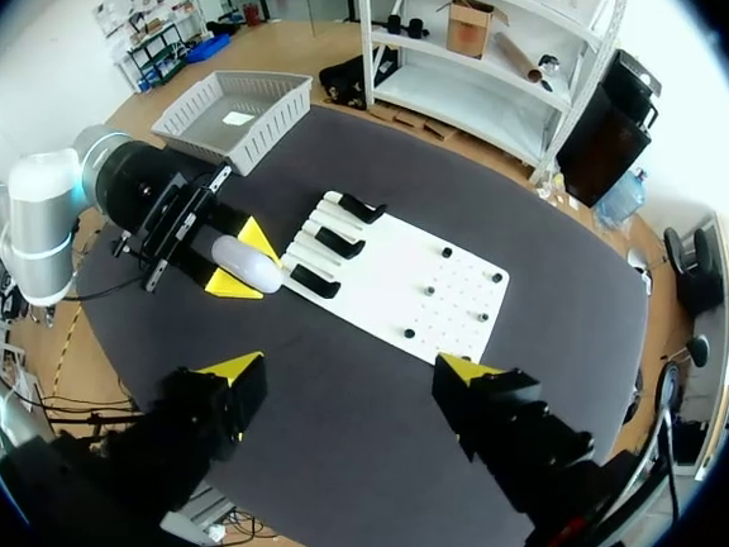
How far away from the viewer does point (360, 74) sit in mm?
1430

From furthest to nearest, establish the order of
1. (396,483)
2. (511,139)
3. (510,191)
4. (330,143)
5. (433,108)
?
(433,108) → (511,139) → (330,143) → (510,191) → (396,483)

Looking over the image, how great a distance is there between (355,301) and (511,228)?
0.27 metres

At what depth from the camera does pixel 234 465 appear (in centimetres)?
26.8

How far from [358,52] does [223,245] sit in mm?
2666

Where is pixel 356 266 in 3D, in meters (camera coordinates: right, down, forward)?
(-0.011, -0.009, 0.354)

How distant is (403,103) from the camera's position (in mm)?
1357

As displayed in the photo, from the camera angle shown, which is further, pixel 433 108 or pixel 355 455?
pixel 433 108

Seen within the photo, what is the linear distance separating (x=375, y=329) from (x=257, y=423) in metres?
0.20

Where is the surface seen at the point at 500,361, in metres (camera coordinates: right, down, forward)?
(0.181, 0.118, 0.311)

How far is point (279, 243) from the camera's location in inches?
14.80

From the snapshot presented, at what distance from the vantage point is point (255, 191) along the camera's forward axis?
1.351ft

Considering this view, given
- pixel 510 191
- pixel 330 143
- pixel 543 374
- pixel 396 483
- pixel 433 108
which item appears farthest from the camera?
pixel 433 108

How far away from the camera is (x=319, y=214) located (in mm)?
381

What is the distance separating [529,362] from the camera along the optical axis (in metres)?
0.31

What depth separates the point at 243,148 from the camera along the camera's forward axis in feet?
1.23

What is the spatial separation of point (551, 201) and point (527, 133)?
443mm

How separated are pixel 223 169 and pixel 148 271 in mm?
115

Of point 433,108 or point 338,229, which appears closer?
point 338,229

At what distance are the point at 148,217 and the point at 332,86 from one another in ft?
5.68

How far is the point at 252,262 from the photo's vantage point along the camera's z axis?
0.16 m

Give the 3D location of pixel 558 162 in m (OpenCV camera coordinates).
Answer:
(1.194, -0.659, 1.210)

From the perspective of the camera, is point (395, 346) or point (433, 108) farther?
point (433, 108)
